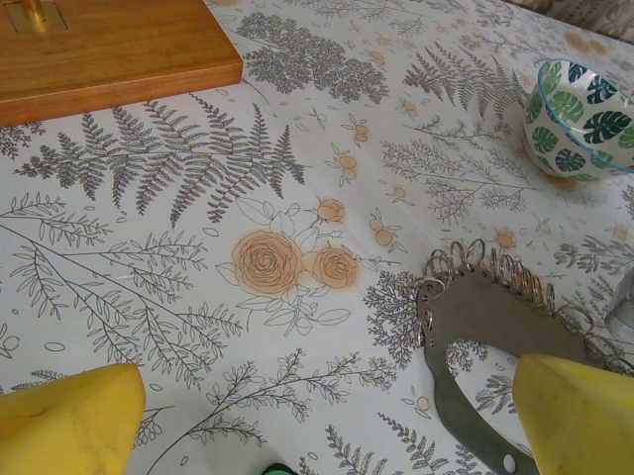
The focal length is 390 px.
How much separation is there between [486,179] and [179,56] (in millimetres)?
247

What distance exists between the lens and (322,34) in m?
0.334

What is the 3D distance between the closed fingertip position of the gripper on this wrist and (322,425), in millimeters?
113

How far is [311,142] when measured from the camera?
0.273 m

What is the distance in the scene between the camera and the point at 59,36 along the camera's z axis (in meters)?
0.225

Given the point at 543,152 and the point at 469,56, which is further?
the point at 469,56

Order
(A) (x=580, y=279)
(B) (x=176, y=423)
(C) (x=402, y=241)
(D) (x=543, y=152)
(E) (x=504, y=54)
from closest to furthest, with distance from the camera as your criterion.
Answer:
1. (B) (x=176, y=423)
2. (C) (x=402, y=241)
3. (A) (x=580, y=279)
4. (D) (x=543, y=152)
5. (E) (x=504, y=54)

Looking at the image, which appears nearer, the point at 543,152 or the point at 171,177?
the point at 171,177

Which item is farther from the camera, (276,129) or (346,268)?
(276,129)

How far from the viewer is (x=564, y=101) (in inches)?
14.16

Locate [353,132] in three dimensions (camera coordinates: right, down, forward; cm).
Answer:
(2.5, -8.0, 29.0)

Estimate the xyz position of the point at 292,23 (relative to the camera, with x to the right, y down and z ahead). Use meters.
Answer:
(-0.024, -0.184, 0.328)

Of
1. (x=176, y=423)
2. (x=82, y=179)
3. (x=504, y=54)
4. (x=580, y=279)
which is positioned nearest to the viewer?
(x=176, y=423)

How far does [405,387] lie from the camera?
21.3cm

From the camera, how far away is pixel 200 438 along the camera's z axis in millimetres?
172

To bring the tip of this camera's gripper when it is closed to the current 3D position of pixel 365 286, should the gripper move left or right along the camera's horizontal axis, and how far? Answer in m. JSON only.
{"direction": "right", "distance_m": 0.025}

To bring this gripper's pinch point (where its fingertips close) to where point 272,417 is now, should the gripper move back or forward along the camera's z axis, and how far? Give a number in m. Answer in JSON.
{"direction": "forward", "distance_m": 0.091}

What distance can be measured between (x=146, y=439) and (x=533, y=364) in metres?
0.158

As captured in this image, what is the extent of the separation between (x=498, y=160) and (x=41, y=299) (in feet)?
1.106

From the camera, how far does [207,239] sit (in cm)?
21.5

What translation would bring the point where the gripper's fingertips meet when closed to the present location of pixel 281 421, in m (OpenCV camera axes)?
(-0.020, 0.054, 0.092)

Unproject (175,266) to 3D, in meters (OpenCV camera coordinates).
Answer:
(-0.076, 0.015, 0.203)

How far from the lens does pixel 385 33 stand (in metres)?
0.366

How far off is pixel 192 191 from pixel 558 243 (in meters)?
0.280

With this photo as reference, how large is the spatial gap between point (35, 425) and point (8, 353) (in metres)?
0.129

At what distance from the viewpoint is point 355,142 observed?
0.287 meters

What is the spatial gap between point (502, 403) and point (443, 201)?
0.140m
